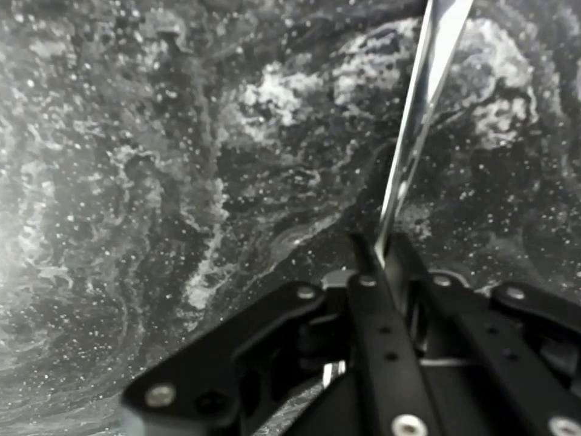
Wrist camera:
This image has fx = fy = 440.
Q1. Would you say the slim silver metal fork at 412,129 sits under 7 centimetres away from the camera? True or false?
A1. False

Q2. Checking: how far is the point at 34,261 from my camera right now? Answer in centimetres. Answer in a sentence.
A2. Seen from the camera, the point at 34,261 lies at a depth of 19 centimetres.

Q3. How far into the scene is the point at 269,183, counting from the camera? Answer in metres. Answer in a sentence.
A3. The range from the camera to the point at 269,183 is 0.16 metres.

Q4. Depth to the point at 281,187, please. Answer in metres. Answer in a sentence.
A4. In this image, the depth of the point at 281,187 is roughly 0.16 metres.

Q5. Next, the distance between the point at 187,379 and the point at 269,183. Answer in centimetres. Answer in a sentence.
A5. Going straight from the point at 187,379 to the point at 269,183 covers 9 centimetres.

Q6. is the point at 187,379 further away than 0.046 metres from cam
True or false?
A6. True

